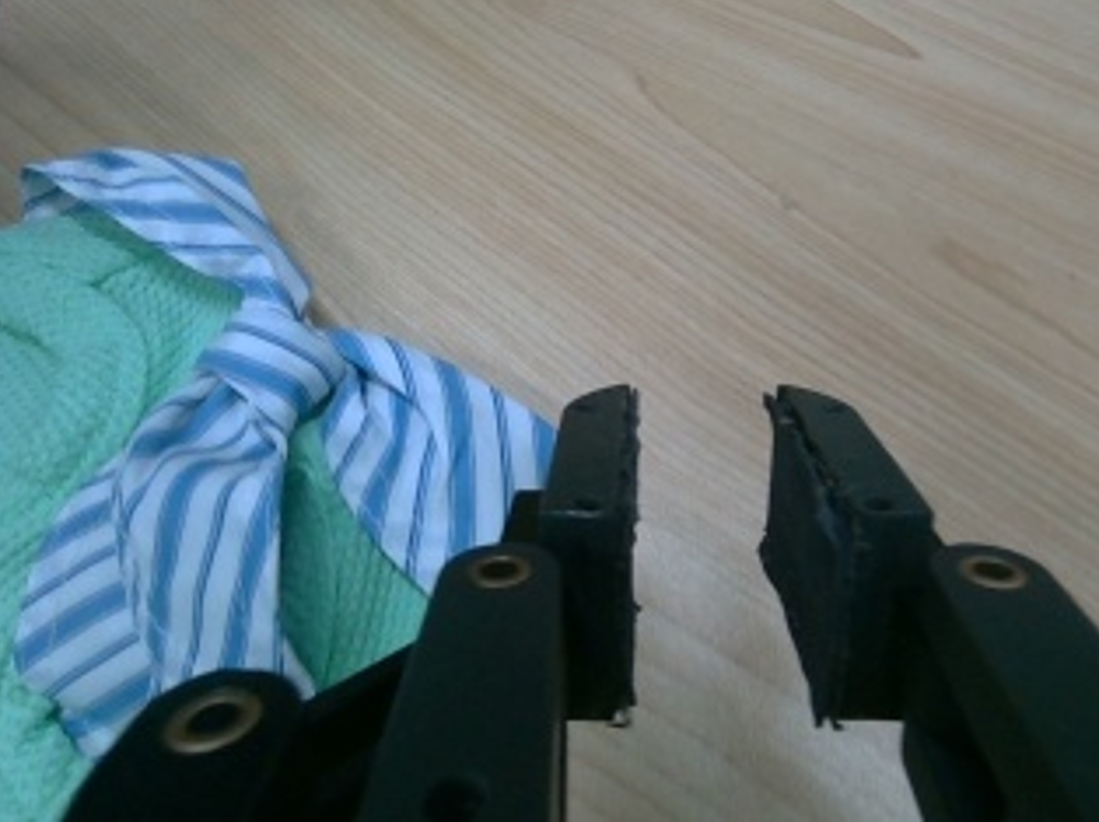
Jaw opening for the knot (meters)? Just the number. -> 0.023
The knot is how far from the camera (meters)? Just the number. -> 0.143
Which has the lower depth value, the striped cloth or the green towel? -> striped cloth
